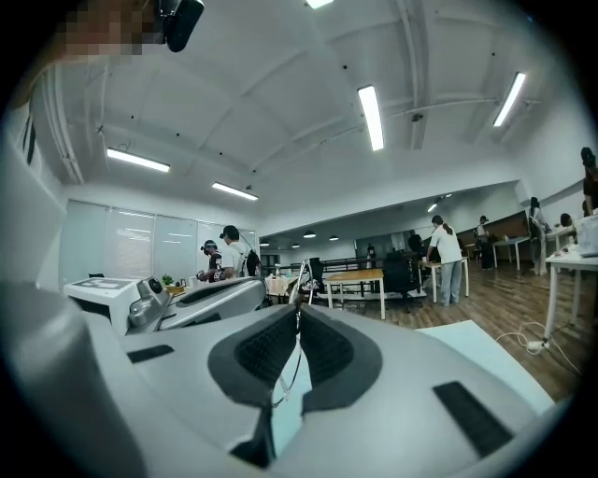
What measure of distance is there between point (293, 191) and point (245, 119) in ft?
7.464

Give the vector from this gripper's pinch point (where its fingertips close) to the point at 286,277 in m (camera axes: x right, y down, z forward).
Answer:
(-0.256, 0.888, 3.022)

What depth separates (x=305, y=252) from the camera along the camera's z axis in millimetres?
5049

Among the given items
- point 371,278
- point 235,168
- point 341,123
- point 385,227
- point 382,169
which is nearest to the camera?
point 371,278

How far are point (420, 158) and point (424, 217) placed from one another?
245.9cm

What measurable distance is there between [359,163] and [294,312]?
12.382 ft

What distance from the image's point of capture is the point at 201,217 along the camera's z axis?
3.222 m

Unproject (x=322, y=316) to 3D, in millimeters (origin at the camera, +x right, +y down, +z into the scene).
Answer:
(16, 53, 85)

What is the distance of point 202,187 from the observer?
3396mm

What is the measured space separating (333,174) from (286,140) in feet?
4.674

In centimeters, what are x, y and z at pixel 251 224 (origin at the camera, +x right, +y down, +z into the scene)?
(-152.2, -39.3, 452.0)

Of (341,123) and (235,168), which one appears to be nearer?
(341,123)

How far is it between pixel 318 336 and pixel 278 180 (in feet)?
14.081

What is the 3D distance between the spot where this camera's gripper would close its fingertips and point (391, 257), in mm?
3075

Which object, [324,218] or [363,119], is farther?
[324,218]

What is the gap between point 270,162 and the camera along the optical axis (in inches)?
130.13

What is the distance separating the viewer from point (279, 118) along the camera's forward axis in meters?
2.138

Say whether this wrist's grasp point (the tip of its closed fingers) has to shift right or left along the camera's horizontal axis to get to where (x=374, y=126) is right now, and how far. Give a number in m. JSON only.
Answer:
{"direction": "right", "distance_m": 1.094}

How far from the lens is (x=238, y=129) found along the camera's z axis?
7.233 feet

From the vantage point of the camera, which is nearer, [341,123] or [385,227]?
[341,123]

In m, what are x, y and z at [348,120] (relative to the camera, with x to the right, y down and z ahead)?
(0.973, -2.249, 2.207)

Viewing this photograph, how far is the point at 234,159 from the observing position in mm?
2928

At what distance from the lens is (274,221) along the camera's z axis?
171.60 inches

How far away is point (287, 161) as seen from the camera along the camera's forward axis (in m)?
3.197

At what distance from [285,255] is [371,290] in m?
3.046

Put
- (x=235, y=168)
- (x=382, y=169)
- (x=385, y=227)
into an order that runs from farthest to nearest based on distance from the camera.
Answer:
(x=385, y=227) > (x=235, y=168) > (x=382, y=169)

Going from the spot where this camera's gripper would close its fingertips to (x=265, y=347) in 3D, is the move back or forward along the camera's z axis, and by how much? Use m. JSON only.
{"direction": "back", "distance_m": 0.036}
